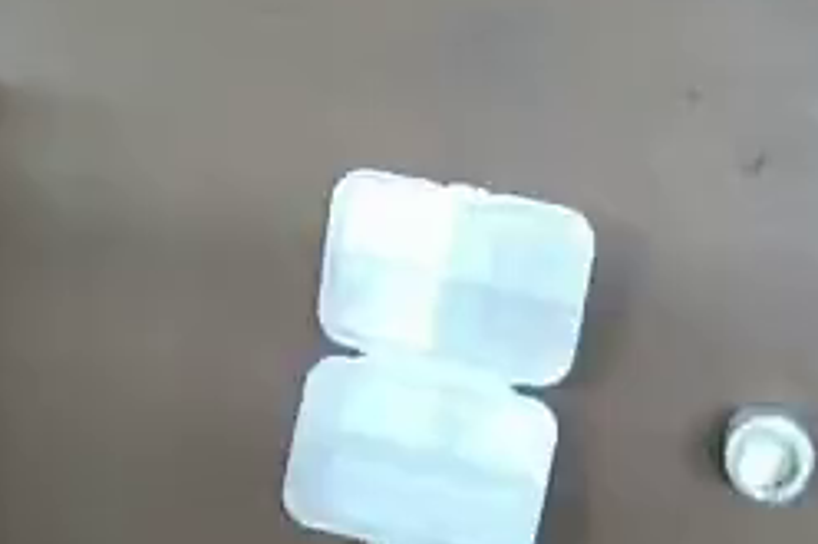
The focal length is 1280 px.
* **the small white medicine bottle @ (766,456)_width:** 35 mm.
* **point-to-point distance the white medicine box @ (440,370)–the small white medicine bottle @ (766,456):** 138 mm.
